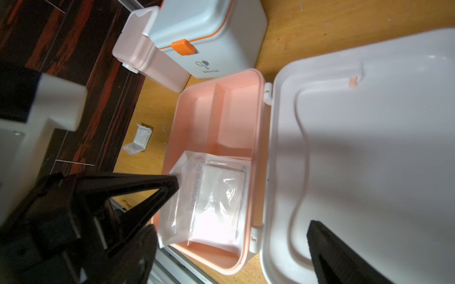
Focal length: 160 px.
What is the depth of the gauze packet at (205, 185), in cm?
17.1
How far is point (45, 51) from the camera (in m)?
0.51
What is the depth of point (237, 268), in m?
0.15
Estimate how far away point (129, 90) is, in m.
0.72
